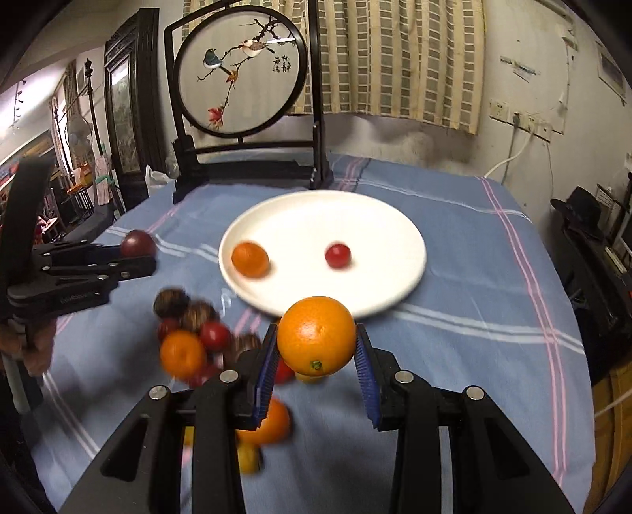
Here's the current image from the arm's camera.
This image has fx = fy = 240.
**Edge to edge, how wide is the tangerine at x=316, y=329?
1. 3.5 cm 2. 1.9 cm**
1

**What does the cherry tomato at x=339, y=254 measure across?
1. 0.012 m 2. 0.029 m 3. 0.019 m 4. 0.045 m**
2

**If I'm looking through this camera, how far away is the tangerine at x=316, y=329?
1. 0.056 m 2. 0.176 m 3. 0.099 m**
3

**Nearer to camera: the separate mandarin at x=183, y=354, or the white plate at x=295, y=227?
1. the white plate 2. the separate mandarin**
2

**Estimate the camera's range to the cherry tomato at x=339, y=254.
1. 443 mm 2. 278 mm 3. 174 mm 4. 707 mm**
2

